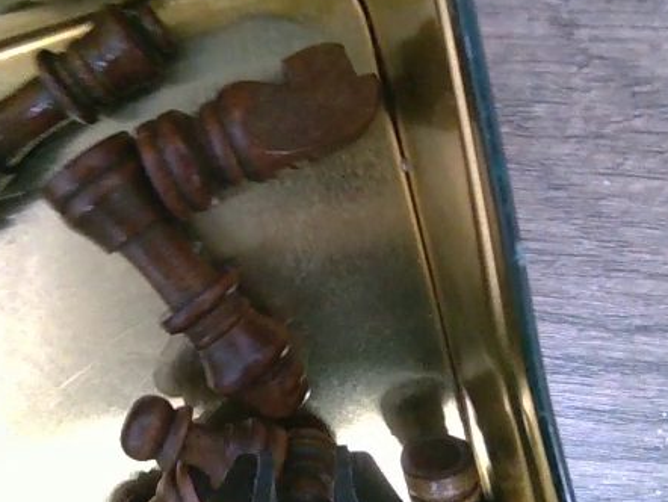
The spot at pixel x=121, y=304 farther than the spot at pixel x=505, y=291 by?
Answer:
4.5 centimetres
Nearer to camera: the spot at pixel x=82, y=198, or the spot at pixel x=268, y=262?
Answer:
the spot at pixel x=82, y=198
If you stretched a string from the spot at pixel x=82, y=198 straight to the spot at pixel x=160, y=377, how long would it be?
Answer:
4.0 centimetres
